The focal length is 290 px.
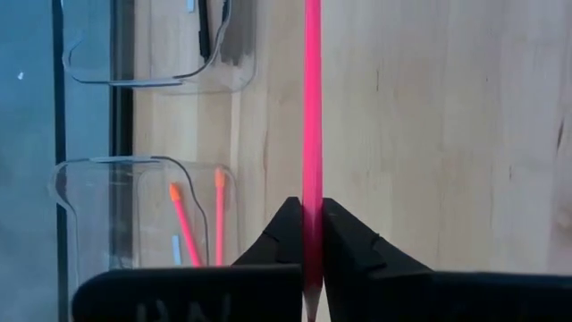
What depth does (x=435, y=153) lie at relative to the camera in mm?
296

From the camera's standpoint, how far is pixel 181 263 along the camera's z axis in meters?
0.380

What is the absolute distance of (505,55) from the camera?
277 mm

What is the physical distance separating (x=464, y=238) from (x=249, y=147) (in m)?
0.252

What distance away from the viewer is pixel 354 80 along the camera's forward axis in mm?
315

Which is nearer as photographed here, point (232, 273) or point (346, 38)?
point (232, 273)

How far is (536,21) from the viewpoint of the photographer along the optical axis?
0.269 metres

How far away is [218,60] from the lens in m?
0.357

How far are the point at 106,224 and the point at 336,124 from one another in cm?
33.3

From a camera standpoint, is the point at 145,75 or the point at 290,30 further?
the point at 145,75

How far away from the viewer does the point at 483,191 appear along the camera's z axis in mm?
285

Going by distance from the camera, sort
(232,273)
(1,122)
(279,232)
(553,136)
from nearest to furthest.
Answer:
(232,273) < (279,232) < (553,136) < (1,122)

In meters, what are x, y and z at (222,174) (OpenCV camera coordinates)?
(-0.081, 0.013, 0.357)

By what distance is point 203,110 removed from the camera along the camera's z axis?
14.39 inches

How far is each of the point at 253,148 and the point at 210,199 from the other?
0.286 feet

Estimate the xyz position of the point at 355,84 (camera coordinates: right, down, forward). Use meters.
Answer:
(0.073, -0.087, 0.315)

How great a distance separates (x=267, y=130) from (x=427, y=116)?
175 millimetres

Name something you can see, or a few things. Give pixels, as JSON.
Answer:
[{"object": "pink pencil", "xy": [312, 116]}]
